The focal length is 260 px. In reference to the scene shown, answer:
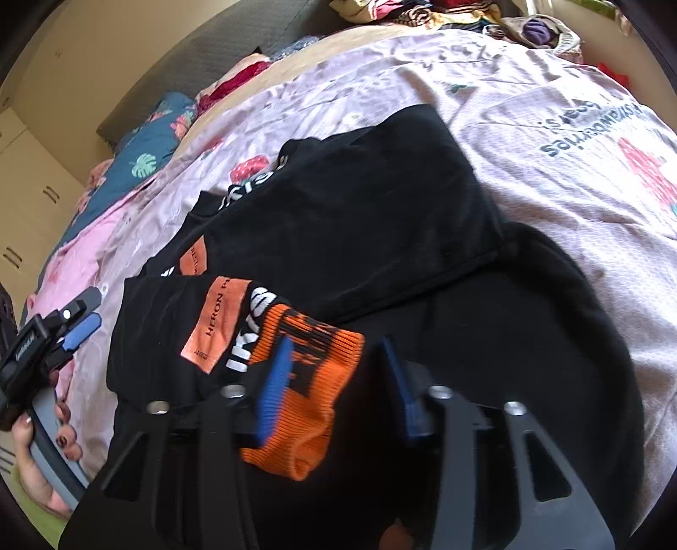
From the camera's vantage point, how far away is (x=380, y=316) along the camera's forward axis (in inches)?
5.09

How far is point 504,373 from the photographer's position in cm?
8.6

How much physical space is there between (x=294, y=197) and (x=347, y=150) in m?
0.060

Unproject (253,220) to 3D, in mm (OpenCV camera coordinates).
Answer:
(-71, -49, 211)

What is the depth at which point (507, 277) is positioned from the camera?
0.343ft

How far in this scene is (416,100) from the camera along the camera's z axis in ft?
0.763

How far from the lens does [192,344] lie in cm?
15.8

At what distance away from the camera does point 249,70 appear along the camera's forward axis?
1099mm

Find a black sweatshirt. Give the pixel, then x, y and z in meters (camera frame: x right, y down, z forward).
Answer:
[381,203], at (0.029, -0.048, 0.162)

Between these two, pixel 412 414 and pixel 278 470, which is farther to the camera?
pixel 278 470

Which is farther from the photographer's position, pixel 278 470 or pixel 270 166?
pixel 270 166

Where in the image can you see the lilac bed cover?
(529,85)

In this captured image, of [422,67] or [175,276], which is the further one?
[422,67]

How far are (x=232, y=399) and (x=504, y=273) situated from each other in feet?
0.413

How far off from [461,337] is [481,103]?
233mm

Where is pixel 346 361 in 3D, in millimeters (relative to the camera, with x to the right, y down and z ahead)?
(5, 38, 114)

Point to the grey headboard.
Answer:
(212, 64)

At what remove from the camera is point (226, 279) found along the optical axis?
0.172 m

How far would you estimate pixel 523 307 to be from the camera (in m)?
0.094

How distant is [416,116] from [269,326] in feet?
0.640
